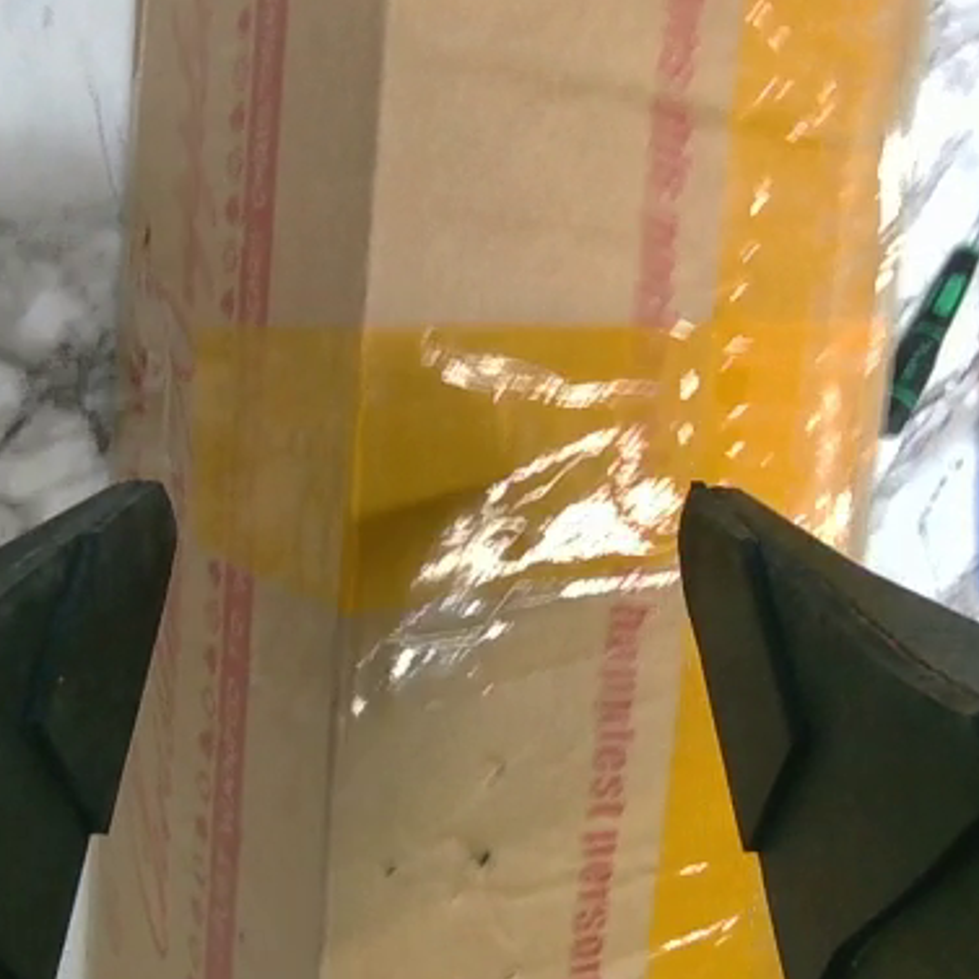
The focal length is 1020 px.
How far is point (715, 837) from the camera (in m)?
0.20
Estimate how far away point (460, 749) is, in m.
0.16
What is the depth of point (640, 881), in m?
0.19
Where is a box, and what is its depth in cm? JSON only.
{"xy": [528, 37], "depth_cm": 15.6}
